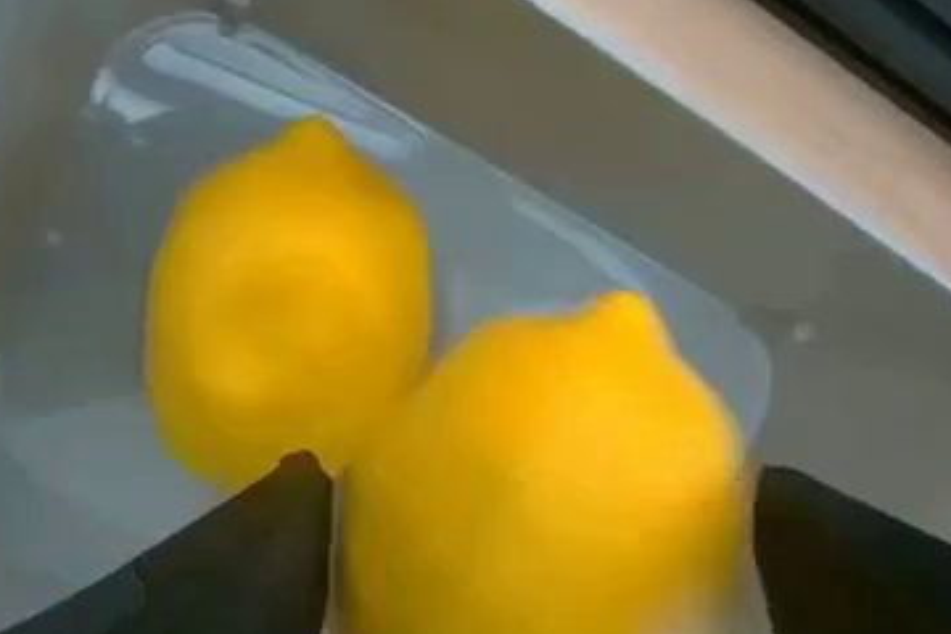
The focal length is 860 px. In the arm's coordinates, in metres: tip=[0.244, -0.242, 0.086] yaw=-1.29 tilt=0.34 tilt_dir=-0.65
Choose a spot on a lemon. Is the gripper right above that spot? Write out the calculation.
Lemon: pixel (534, 540)
Where the gripper would land: (559, 492)
Gap right in the picture: about -0.009 m
Gap up in the picture: about -0.001 m
Picture right, in the arm's axes = (cos(yaw), sin(yaw)) = (cos(-1.29), sin(-1.29)) = (0.277, -0.961)
Picture up, in the arm's axes = (-sin(yaw), cos(yaw)) = (0.961, 0.277)
Move = gap right * picture right + gap up * picture up = -0.009 * (0.277, -0.961) + (-0.001) * (0.961, 0.277) = (-0.003, 0.008) m
Target = tip + move = (0.244, -0.242) + (-0.003, 0.008) = (0.241, -0.234) m
Distance to move = sqrt((-0.003)^2 + 0.008^2) = 0.009 m
Lined up (within 0.02 m)? 0.009 < 0.02, so yes
